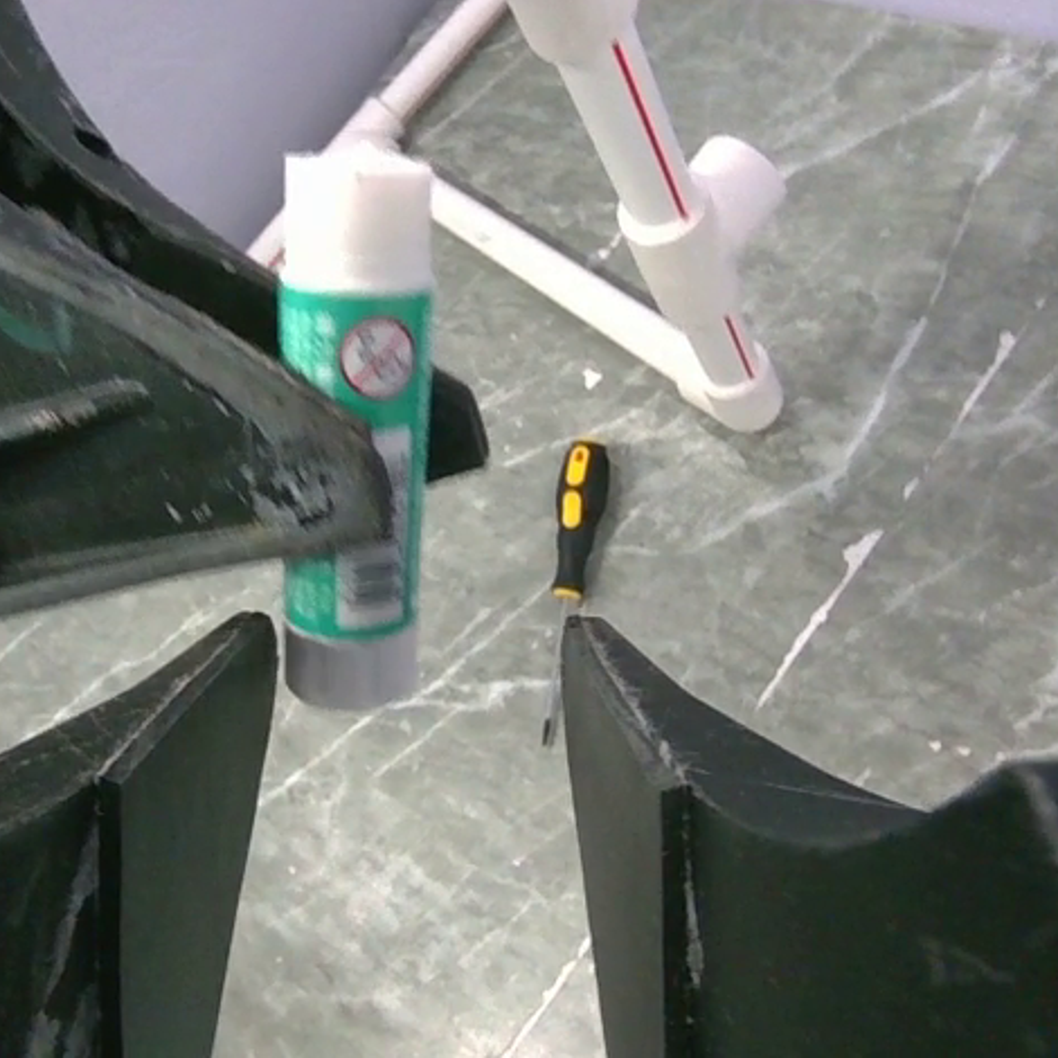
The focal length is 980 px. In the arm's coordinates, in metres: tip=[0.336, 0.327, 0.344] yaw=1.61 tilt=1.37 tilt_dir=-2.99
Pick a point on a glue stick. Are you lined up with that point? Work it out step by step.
Glue stick: at (356, 275)
Going straight down, the gripper lands at: (419, 635)
Error right in the picture ~ 0.019 m, after correcting for the viewing angle (in raw pixels, the point is left of the landing spot)
Error up in the picture ~ 0.027 m
Picture right, in the arm's axes = (cos(yaw), sin(yaw)) = (cos(1.61), sin(1.61)) = (-0.039, 0.999)
Picture up, in the arm's axes = (-sin(yaw), cos(yaw)) = (-0.999, -0.039)
Move = error right * picture right + error up * picture up = 0.019 * (-0.039, 0.999) + 0.027 * (-0.999, -0.039) = (-0.028, 0.018) m
Target = tip + move = (0.336, 0.327) + (-0.028, 0.018) = (0.308, 0.345) m
Length of the move = sqrt((-0.028)**2 + 0.018**2) = 0.033 m
Lined up (within 0.02 m)? 0.033 >= 0.02, so no
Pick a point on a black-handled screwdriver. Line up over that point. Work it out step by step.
Black-handled screwdriver: at (581, 494)
Going straight down, the gripper lands at: (419, 635)
Error right in the picture ~ -0.084 m, after correcting for the viewing angle (in raw pixels, the point is right of the landing spot)
Error up in the picture ~ 0.185 m
Picture right, in the arm's axes = (cos(yaw), sin(yaw)) = (cos(1.61), sin(1.61)) = (-0.039, 0.999)
Picture up, in the arm's axes = (-sin(yaw), cos(yaw)) = (-0.999, -0.039)
Move = error right * picture right + error up * picture up = -0.084 * (-0.039, 0.999) + 0.185 * (-0.999, -0.039) = (-0.182, -0.091) m
Target = tip + move = (0.336, 0.327) + (-0.182, -0.091) = (0.154, 0.236) m
Length of the move = sqrt((-0.182)**2 + (-0.091)**2) = 0.203 m
Lined up already (within 0.02 m)? 0.203 >= 0.02, so no
